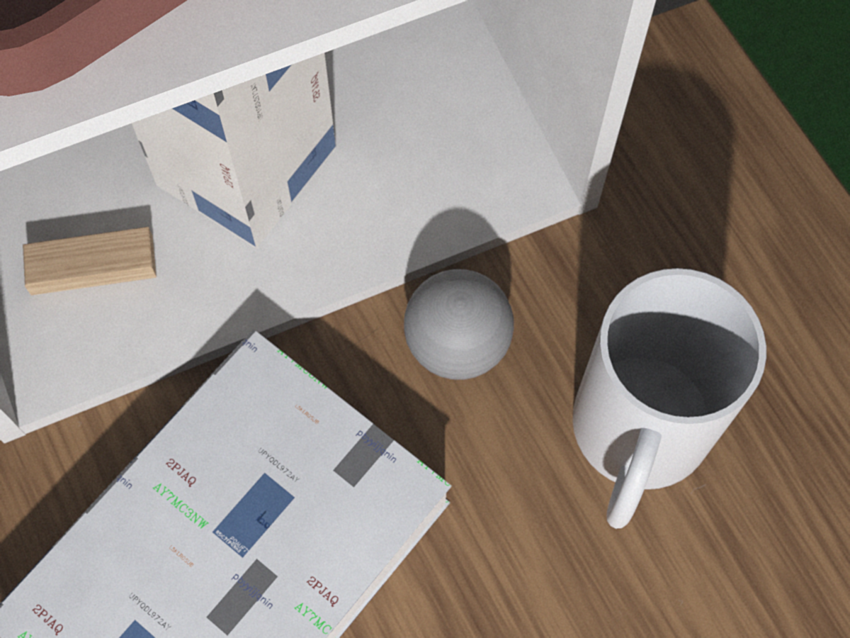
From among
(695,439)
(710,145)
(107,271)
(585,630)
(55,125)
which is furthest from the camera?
(710,145)

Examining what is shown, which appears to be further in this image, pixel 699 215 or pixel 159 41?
pixel 699 215

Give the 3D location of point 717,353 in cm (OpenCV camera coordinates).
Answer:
(14.3, 1.7, 64.5)

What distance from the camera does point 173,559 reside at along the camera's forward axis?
62.8 cm

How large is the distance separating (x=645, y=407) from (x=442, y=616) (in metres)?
0.161

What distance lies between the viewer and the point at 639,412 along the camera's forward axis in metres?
0.577

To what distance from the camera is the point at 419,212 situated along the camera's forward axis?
72.2 cm

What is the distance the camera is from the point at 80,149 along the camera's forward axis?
2.412 feet

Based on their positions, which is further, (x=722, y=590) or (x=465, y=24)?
(x=465, y=24)

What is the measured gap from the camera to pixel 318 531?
63.3 cm

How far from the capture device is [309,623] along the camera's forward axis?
617 mm

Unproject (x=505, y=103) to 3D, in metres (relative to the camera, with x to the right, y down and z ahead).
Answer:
(0.046, -0.122, 0.747)

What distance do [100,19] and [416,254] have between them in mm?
287

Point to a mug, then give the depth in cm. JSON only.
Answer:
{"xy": [672, 371], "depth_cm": 69.7}

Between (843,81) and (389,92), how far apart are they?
121.9cm

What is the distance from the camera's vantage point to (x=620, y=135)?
0.753 m

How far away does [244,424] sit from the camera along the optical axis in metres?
0.653

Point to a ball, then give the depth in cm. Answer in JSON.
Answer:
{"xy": [458, 324], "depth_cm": 65.1}

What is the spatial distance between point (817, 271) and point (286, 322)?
0.953 feet
